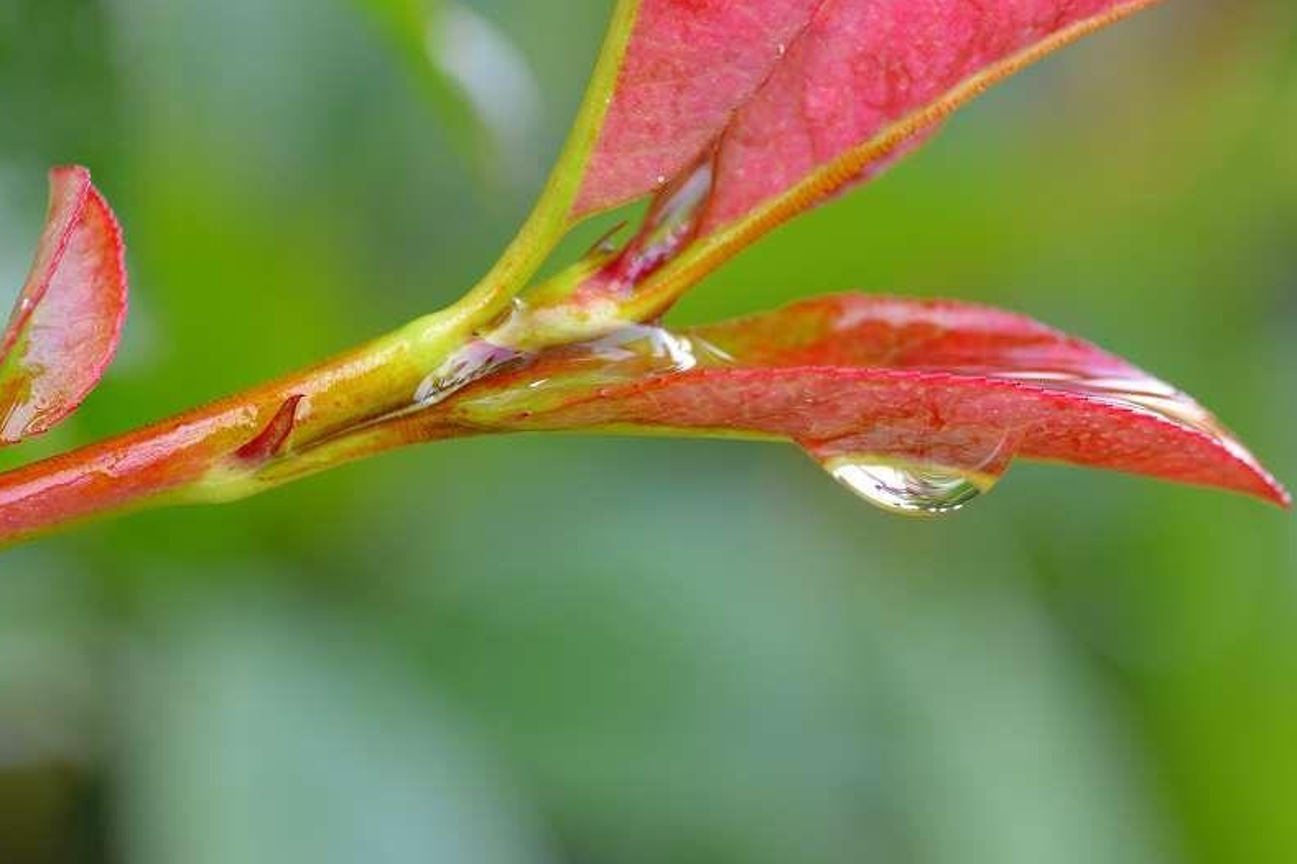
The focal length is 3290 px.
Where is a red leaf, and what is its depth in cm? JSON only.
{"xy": [879, 390], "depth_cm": 10.2}
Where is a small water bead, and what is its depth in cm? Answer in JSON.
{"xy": [909, 486], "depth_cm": 11.1}
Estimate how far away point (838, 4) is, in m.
0.108
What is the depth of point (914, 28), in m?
0.108
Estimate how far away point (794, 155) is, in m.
0.109
